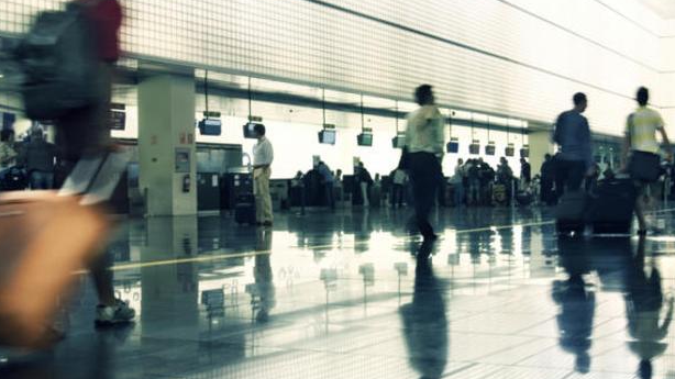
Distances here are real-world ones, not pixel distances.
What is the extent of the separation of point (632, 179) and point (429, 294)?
544 centimetres

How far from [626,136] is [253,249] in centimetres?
445

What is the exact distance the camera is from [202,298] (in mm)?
5377

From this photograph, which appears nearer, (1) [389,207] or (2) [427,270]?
(2) [427,270]

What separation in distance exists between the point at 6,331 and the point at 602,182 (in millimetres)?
7669

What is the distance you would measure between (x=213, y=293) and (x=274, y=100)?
20.8 metres

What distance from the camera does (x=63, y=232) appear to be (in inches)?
154

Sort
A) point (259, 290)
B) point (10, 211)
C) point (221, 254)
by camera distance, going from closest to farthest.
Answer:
point (10, 211) → point (259, 290) → point (221, 254)

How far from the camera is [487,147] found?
3417 centimetres

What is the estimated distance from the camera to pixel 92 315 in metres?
4.80

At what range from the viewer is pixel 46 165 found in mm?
12120

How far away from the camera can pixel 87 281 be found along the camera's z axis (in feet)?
21.1

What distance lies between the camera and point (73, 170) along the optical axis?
13.4ft

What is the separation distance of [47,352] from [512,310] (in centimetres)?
221

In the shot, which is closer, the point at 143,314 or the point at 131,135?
the point at 143,314

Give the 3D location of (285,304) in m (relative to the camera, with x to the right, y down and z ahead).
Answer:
(-0.28, 0.63, 4.98)

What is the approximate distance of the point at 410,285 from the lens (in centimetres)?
584

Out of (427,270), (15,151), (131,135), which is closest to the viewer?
(427,270)

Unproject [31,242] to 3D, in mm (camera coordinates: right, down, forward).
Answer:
(-1243, 214, 3755)

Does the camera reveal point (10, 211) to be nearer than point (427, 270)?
Yes

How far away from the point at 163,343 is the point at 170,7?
14540mm

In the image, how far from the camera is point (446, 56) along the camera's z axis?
25895mm

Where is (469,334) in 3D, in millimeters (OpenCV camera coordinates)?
(571, 625, 3879)
